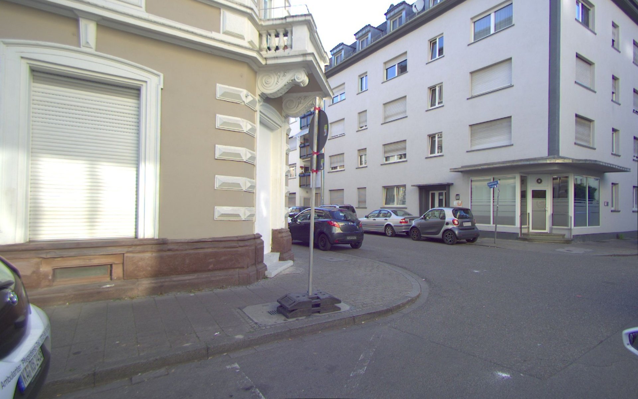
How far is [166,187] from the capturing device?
554cm

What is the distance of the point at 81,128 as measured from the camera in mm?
5126

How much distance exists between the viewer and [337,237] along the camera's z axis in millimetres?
11134

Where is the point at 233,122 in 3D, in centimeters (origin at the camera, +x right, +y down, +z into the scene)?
(-163, -141, 608)

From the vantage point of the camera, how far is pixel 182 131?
18.6 feet

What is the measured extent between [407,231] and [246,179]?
1099 centimetres

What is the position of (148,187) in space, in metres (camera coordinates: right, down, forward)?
(-2.85, -0.23, 5.40)

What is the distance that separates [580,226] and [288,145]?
15.0 meters

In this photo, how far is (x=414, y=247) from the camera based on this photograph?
457 inches

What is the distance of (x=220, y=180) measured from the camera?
19.6 ft

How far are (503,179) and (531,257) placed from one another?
728cm

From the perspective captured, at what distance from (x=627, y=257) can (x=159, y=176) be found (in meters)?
13.1

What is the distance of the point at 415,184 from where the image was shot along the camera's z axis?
2017 cm

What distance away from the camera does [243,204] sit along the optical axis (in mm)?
6323

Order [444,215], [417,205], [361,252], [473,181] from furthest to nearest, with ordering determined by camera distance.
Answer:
[417,205] → [473,181] → [444,215] → [361,252]

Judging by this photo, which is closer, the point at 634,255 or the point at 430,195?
the point at 634,255

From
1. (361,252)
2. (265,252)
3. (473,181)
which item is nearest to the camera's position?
(265,252)

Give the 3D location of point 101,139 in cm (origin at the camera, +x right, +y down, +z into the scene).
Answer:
(-354, -97, 525)

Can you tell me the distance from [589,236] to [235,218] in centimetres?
1777

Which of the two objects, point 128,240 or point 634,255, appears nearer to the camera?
point 128,240

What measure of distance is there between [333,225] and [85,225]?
23.7ft

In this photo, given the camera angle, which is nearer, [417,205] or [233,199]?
[233,199]

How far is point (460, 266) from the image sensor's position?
8.35 m
